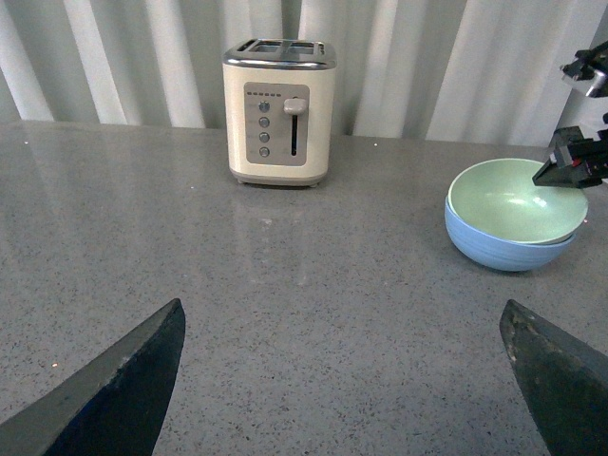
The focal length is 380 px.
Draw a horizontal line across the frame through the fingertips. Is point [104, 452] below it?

yes

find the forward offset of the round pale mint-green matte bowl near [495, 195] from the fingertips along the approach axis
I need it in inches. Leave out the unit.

13.7

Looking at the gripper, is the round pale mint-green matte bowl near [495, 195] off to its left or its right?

right

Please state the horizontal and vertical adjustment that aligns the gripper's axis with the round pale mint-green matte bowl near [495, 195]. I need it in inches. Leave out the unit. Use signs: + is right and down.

[9.0, 4.8]

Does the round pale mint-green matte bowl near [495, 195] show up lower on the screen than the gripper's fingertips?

no

